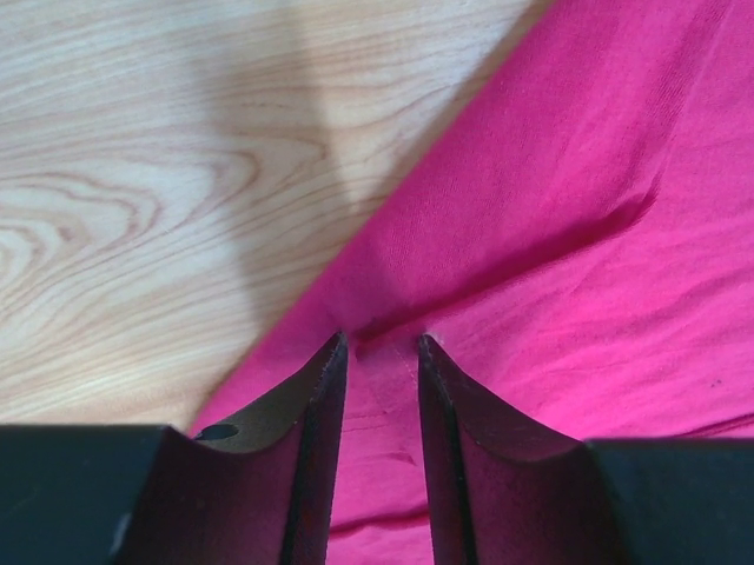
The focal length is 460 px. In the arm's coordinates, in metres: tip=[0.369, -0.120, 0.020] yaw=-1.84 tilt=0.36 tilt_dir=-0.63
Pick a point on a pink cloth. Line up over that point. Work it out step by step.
Pink cloth: at (567, 240)
Going straight down, the gripper lands at: (380, 341)
Offset right in the image ≈ 0.059 m
Offset up in the image ≈ 0.033 m
Image right, in the arm's axes = (cos(yaw), sin(yaw)) = (cos(-1.84), sin(-1.84)) = (-0.266, -0.964)
Image up, in the arm's axes = (-sin(yaw), cos(yaw)) = (0.964, -0.266)
Move = offset right × image right + offset up × image up = 0.059 × (-0.266, -0.964) + 0.033 × (0.964, -0.266) = (0.016, -0.066) m
Goal = tip + move = (0.369, -0.120) + (0.016, -0.066) = (0.385, -0.186) m
Distance to move = √(0.016² + (-0.066)²) = 0.068 m
Already lined up (within 0.02 m)? 0.068 ≥ 0.02, so no
